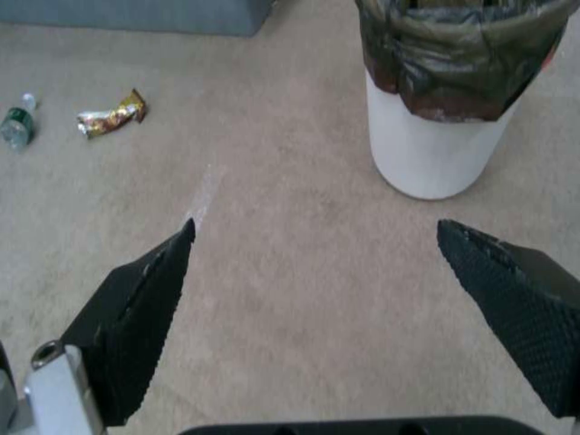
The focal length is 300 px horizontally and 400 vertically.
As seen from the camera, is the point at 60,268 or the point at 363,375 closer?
the point at 363,375

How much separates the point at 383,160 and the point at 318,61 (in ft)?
1.001

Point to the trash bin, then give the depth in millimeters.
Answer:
(432, 151), 415 millimeters

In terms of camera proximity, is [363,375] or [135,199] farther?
[135,199]

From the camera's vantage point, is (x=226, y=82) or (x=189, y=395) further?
(x=226, y=82)

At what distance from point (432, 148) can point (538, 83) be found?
319mm

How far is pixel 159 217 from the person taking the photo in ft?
1.973

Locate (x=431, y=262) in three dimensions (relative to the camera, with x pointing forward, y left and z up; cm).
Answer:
(44.4, -21.4, -4.6)

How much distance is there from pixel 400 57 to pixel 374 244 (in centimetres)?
21.3

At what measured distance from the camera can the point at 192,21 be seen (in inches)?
35.29

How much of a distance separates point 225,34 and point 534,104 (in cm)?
77.2

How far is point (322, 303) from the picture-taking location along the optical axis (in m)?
0.453

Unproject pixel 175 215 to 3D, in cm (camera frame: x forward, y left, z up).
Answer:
(59.5, 22.8, 0.9)

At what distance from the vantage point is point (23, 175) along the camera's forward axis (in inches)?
30.37

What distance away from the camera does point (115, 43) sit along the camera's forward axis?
3.196 feet

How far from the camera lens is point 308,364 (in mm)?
421

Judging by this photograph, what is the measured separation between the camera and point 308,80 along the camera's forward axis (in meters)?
0.678

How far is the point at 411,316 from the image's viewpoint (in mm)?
418
